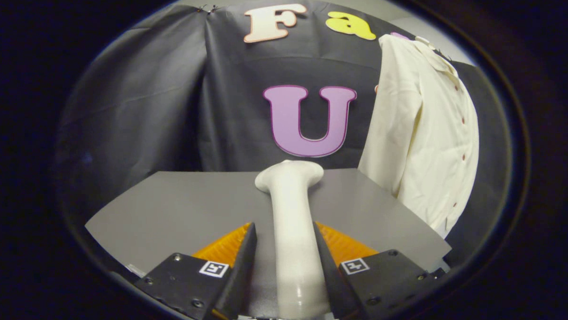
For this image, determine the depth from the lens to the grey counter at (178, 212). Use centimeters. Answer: Approximately 16.4 cm.
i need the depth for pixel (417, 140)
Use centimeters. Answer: Its depth is about 17.4 cm.
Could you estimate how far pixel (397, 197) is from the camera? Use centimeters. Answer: 19.9 cm, roughly.
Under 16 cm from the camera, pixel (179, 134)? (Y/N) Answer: N
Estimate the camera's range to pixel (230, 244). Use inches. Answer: Somewhere near 3.8 in.
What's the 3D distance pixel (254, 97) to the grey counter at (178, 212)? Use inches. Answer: approx 19.4 in
